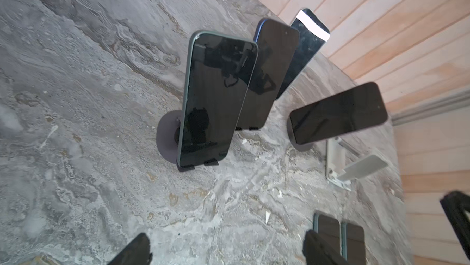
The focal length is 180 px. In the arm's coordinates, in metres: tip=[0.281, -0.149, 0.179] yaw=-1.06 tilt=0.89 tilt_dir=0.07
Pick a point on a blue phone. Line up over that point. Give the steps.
Blue phone: at (268, 74)
Spot straight below the gripper: (165, 218)
Error right in the image ≈ 0.105 m
Error up in the image ≈ 0.182 m
Image right, in the arm's axes = (cos(yaw), sin(yaw)) = (cos(-1.06), sin(-1.06)) = (0.489, -0.872)
Image up, in the arm's axes = (-sin(yaw), cos(yaw)) = (0.872, 0.489)
Move = error right × image right + error up × image up = 0.105 × (0.489, -0.872) + 0.182 × (0.872, 0.489) = (0.210, -0.003) m
New position = tip + move = (0.281, -0.149) + (0.210, -0.003) = (0.491, -0.152) m
Length of the move = √(0.210² + (-0.003)²) = 0.210 m
Lined up to begin with (within 0.02 m)? 0.210 ≥ 0.02, so no
